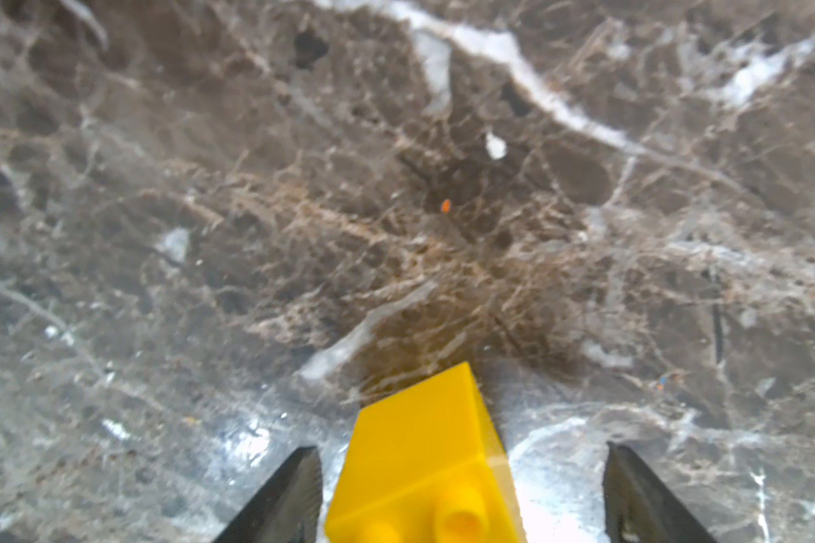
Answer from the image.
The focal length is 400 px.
(1) Depth reading at the yellow brick, in m?
Solution: about 0.070 m
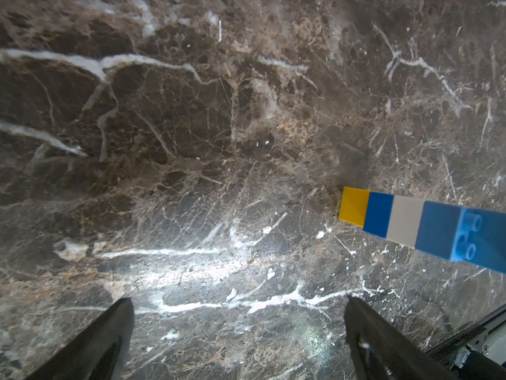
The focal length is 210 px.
(2) Depth reading at the blue block located at column 379, row 201, in m?
Solution: about 0.169 m
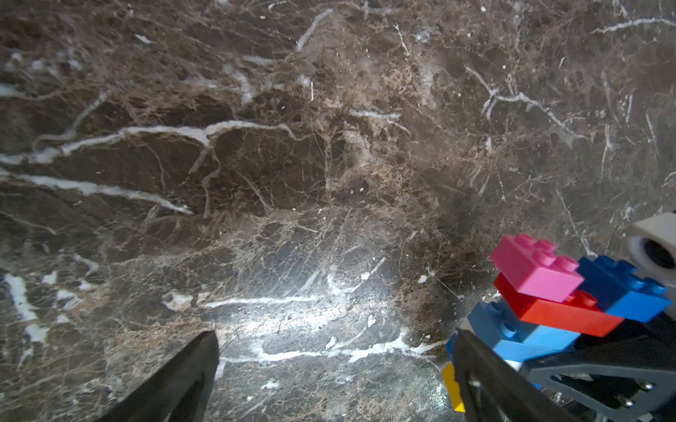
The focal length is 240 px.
(3) Depth reading at the blue block located at column 494, row 330, in m?
Solution: about 0.171 m
